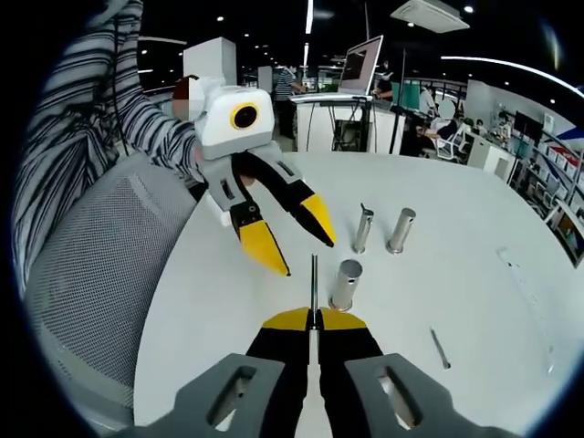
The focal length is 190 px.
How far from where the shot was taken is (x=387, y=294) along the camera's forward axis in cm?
19.9

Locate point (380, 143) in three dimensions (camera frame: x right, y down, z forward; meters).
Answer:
(0.828, -0.865, 1.860)

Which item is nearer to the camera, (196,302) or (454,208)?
(196,302)

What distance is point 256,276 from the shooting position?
0.220 meters

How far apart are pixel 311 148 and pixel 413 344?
6.957ft

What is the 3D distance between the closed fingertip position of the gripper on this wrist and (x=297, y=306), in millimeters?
72

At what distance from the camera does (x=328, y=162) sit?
0.483m

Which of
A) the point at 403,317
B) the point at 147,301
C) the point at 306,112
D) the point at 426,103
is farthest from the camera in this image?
the point at 426,103

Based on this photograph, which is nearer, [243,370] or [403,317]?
[243,370]

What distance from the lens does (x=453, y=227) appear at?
28.6cm

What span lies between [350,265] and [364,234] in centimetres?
8.4

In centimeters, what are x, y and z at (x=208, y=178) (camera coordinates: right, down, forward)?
(-8.7, -4.1, 15.8)

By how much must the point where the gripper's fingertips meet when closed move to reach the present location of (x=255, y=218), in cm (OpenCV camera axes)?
(-4.2, -6.6, 2.4)

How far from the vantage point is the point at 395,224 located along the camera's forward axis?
0.295m

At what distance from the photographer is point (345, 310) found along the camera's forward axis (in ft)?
0.609

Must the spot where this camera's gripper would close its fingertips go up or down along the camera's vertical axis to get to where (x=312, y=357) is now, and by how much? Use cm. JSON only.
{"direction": "down", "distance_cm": 6.2}

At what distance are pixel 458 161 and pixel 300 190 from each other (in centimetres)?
373.0

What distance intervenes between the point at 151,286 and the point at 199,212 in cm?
16.6

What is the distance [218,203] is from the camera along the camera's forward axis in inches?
5.87

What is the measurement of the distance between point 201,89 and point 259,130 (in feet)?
0.245

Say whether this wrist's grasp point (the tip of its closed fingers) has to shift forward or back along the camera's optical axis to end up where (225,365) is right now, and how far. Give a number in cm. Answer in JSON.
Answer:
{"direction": "back", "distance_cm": 7.6}

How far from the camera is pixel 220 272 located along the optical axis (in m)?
0.223

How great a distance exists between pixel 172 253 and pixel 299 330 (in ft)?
0.846

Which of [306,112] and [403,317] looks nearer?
[403,317]

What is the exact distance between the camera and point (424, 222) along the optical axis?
298 millimetres

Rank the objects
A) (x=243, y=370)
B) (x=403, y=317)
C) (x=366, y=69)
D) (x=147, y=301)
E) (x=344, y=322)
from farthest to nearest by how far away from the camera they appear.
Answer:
1. (x=366, y=69)
2. (x=147, y=301)
3. (x=403, y=317)
4. (x=344, y=322)
5. (x=243, y=370)

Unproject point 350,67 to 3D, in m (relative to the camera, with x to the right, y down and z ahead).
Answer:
(0.197, -0.650, 0.598)
